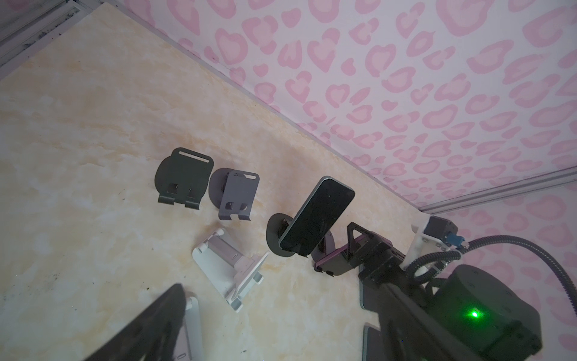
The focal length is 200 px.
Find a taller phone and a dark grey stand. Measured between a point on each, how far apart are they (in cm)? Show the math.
Taller phone: at (331, 196), depth: about 32.3 cm
Dark grey stand: at (233, 184), depth: about 34.0 cm
Offset in the image plane: about 16.2 cm
Depth offset = 34.0 - 32.3 = 1.7 cm
Total distance = sqrt(offset in the image plane^2 + depth offset^2) = sqrt(16.2^2 + 1.7^2) = 16.3 cm
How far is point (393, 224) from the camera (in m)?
0.670
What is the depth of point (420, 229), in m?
0.303
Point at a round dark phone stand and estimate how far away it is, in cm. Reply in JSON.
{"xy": [279, 221], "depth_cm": 42.8}
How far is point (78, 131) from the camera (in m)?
0.293
